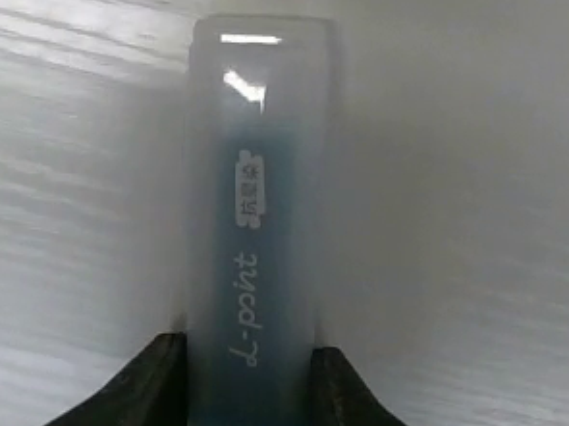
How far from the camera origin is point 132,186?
0.14m

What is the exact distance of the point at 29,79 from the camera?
0.14m

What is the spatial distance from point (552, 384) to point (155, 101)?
3.89 inches

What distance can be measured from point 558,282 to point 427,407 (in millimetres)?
37

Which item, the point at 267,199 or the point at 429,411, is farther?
the point at 429,411

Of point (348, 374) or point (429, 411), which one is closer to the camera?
point (348, 374)

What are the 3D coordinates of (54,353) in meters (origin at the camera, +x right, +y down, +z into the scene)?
(-0.046, 0.028, 0.150)

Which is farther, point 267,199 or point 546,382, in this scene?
point 546,382

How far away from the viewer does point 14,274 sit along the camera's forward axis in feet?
0.47

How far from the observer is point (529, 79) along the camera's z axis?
0.14m

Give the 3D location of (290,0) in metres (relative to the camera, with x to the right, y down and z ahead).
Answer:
(0.001, -0.036, 0.133)

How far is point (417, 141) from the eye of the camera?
0.14 meters

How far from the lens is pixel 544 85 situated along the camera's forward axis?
139 mm

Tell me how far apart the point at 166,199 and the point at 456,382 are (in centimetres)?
7.0

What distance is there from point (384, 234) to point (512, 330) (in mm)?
34

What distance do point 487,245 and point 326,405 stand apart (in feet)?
0.18

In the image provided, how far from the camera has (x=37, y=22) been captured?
13.3cm

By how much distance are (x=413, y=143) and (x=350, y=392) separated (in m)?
0.05

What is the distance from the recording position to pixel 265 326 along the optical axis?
0.446ft

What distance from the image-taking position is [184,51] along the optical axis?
5.32 inches

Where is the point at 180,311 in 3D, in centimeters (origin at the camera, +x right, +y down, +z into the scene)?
(-2.1, 2.0, 14.8)
